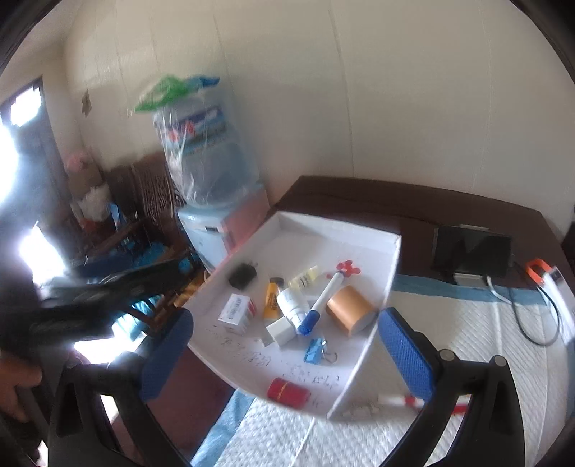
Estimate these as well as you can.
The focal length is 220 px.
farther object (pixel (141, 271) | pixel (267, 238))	pixel (267, 238)
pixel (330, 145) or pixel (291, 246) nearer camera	pixel (291, 246)
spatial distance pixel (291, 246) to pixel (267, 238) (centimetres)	5.1
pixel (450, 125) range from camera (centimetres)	40.3
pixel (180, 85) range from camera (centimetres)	42.9
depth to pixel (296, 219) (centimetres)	43.4
